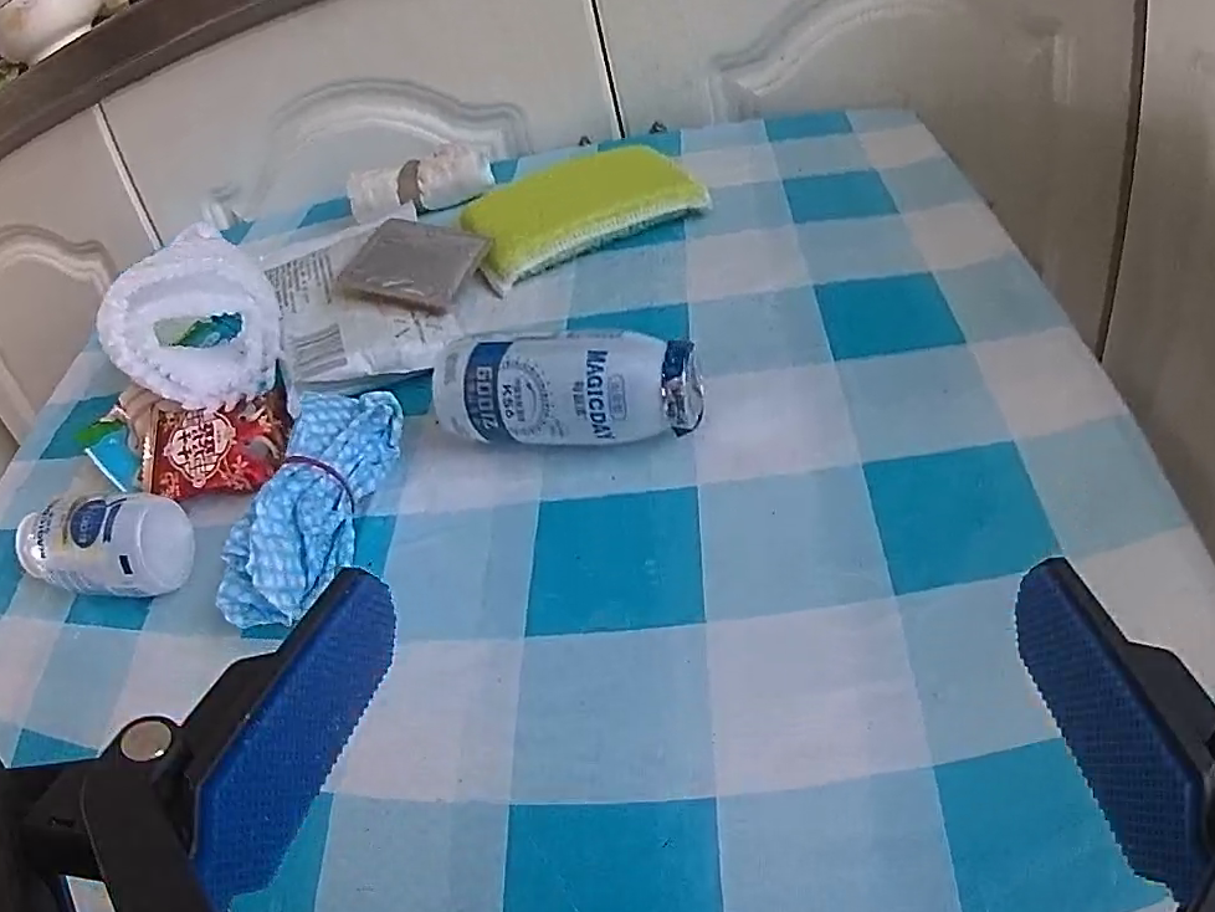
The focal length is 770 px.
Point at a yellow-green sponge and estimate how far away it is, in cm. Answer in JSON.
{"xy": [593, 199], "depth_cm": 40.0}
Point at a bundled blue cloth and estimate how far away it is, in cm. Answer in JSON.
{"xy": [288, 547], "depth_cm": 22.0}
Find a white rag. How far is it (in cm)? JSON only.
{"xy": [199, 278], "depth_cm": 27.2}
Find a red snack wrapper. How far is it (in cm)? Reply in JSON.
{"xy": [199, 452], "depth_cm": 27.8}
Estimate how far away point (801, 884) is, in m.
0.15
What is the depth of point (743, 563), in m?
0.23
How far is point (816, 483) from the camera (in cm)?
25.6
